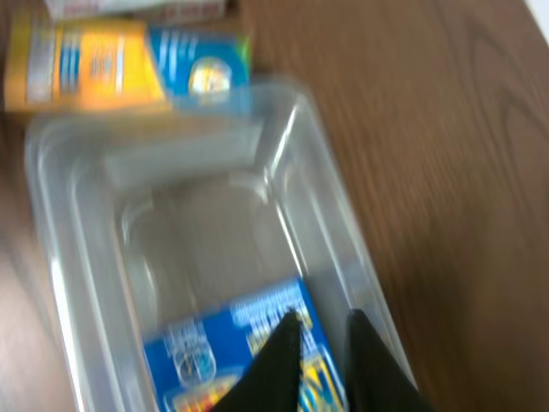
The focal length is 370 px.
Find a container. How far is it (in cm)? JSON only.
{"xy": [193, 211], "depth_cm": 26.2}
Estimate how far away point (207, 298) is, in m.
0.250
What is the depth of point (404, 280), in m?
0.295
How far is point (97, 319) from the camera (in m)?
0.228
